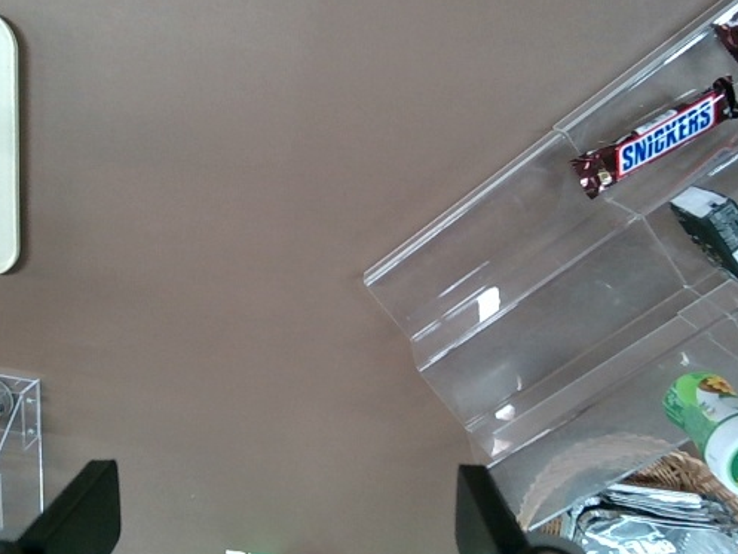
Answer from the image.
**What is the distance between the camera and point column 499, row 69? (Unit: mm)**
528 mm

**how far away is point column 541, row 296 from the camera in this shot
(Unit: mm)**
598 mm

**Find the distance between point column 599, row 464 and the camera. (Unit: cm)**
57.5 cm

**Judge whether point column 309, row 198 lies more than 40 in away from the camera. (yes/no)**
no

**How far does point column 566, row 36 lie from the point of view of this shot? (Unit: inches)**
20.5 in

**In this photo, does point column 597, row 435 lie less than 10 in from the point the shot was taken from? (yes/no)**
no

